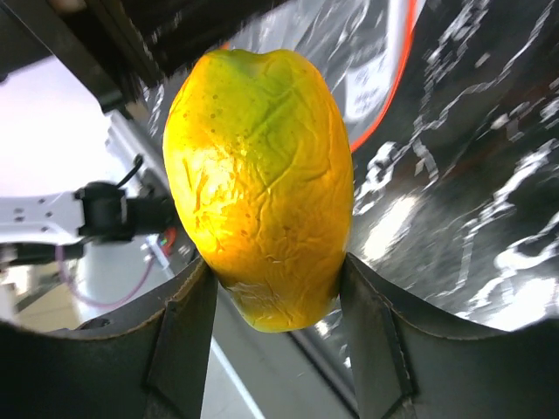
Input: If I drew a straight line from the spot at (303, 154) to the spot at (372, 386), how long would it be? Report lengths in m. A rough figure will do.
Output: I'd say 0.07 metres.
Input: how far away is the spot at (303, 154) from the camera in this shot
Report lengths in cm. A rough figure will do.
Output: The depth is 9 centimetres.
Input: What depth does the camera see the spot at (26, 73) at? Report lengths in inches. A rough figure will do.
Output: The camera is 24 inches from the spot at (26, 73).
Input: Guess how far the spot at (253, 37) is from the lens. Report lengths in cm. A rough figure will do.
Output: Roughly 42 centimetres.
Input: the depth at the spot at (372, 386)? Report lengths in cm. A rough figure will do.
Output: Around 9 centimetres.
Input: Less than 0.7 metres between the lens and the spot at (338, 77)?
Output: yes
